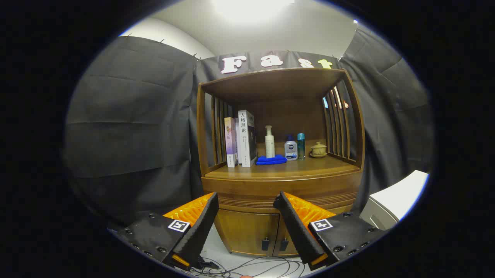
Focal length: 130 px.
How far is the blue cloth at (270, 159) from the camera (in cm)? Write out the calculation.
Actual span ≈ 12.8 cm
Opposite edges: (257, 161), (286, 158)
Apparent span = √((286 − 257)² + (161 − 158)²) = 29 px
Depth = focal length × actual span ÷ apparent span = 130 × 12.8 ÷ 29 = 57.4 cm
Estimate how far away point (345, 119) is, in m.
0.380
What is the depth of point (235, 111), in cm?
73.8
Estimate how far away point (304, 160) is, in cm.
54.9
